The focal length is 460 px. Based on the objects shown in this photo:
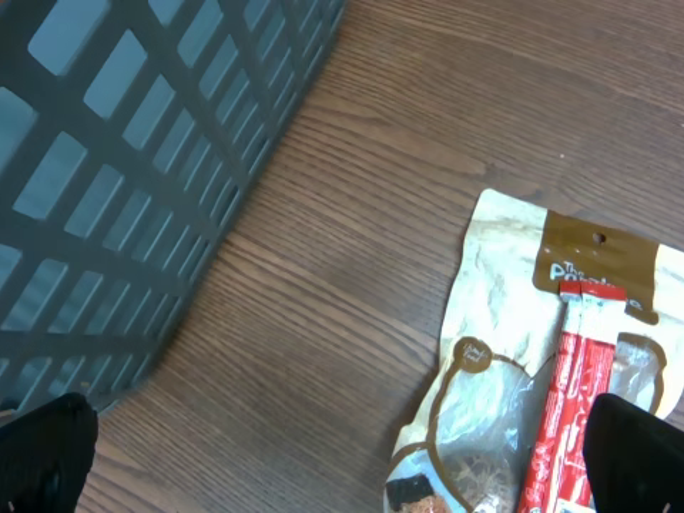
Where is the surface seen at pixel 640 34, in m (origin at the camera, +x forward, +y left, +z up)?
(0.329, -0.211, 0.156)

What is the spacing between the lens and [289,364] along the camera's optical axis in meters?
0.298

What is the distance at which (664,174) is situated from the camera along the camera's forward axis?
0.304m

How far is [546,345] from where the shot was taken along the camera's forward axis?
270 mm

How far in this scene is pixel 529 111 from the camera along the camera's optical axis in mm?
322

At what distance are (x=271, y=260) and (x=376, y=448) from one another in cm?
13.8

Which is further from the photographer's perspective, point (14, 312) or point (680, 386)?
point (680, 386)

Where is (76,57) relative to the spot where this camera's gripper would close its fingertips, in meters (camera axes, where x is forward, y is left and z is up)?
(0.024, 0.067, 0.086)

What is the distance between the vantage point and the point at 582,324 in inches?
9.90

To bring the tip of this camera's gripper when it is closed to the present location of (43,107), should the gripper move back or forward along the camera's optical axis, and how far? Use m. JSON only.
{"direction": "forward", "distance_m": 0.021}

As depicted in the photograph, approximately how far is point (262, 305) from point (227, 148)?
11.7 cm

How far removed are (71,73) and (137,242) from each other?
8.3cm

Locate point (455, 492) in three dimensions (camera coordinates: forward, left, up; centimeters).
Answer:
(24.6, -6.0, -12.6)

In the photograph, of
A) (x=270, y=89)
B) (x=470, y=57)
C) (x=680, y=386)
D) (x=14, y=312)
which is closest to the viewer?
(x=14, y=312)

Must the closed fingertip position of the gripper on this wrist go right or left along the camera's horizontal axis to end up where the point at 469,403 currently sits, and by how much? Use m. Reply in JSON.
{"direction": "right", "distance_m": 0.076}

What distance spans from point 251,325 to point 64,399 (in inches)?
8.76

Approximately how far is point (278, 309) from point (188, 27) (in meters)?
0.189

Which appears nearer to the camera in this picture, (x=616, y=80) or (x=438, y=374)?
(x=438, y=374)

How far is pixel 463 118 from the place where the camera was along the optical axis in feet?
1.067

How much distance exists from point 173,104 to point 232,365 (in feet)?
0.607

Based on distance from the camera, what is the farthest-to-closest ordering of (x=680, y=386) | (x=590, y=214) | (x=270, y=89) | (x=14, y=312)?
(x=590, y=214), (x=680, y=386), (x=270, y=89), (x=14, y=312)

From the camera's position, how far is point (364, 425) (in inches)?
11.25

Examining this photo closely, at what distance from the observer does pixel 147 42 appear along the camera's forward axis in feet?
0.459

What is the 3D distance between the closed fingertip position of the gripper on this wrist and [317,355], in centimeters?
20.5

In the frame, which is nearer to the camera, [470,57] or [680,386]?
[680,386]

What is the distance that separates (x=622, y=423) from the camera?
0.263ft

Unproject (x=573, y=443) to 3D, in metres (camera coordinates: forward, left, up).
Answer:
(0.090, -0.045, -0.036)
